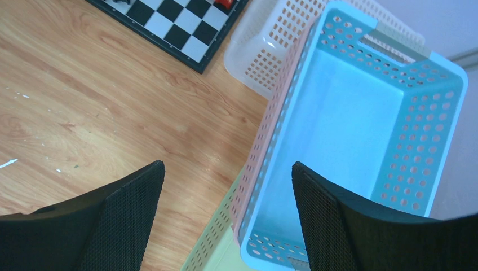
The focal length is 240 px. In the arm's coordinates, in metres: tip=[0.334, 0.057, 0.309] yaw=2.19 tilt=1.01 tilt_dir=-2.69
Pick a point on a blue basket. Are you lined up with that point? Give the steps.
Blue basket: at (414, 153)
Spot straight below the gripper: (191, 164)
Offset right in the picture ≈ 0.284 m
Offset up in the picture ≈ 0.016 m
Picture right, in the arm's axes = (cos(yaw), sin(yaw)) = (cos(2.19), sin(2.19)) = (-0.580, 0.814)
Picture up, in the arm's axes = (-sin(yaw), cos(yaw)) = (-0.814, -0.580)
Move = offset right × picture right + offset up × picture up = 0.284 × (-0.580, 0.814) + 0.016 × (-0.814, -0.580) = (-0.178, 0.222) m
New position = tip + move = (0.334, 0.057) + (-0.178, 0.222) = (0.156, 0.279) m
Distance to move = √((-0.178)² + 0.222²) = 0.285 m
Lined up (within 0.02 m)? 0.285 ≥ 0.02, so no
